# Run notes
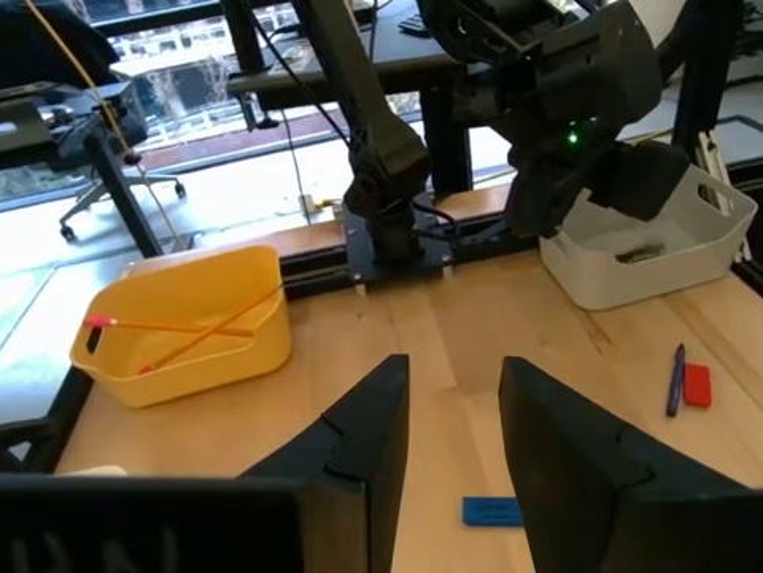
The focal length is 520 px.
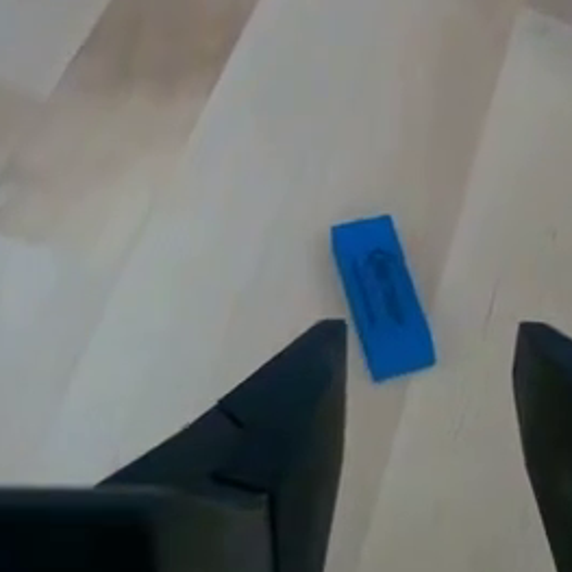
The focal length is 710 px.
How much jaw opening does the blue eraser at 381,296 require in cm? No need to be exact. The physical width of the blue eraser at 381,296 comes out to 2 cm.
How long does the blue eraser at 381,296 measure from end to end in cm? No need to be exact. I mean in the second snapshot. The longest visible dimension of the blue eraser at 381,296 is 5 cm.
